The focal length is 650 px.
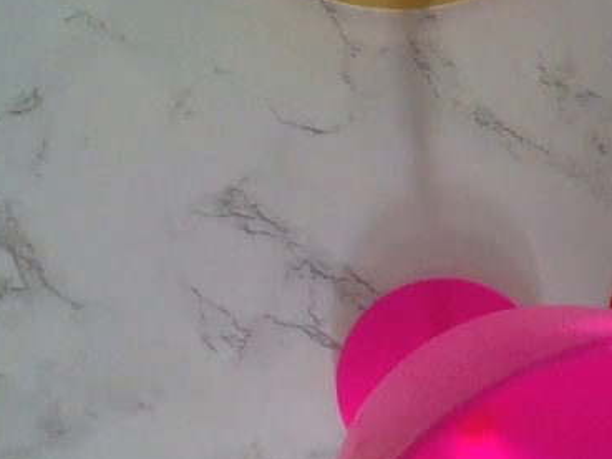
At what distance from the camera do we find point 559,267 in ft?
0.759

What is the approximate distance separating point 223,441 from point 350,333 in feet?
0.195

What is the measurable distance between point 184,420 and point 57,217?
87 mm

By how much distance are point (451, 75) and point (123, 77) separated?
0.121 m

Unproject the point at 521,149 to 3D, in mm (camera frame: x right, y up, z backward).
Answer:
(79, 29, -237)

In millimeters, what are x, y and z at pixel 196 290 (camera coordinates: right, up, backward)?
(-39, -22, -236)

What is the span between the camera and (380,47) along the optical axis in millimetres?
244

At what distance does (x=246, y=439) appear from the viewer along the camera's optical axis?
0.752ft

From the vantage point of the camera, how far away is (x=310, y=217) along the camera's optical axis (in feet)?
0.779

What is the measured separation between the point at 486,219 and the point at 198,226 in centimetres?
10.4

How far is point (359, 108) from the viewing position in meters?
0.241

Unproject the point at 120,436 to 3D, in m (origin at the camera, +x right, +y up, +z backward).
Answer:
(-0.066, -0.074, -0.231)

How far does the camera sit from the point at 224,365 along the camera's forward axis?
0.763 feet

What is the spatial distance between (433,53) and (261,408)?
0.144 metres

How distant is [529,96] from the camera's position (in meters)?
0.239

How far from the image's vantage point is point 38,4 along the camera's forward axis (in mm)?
252

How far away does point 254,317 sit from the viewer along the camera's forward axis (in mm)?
234

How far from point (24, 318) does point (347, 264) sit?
119 millimetres
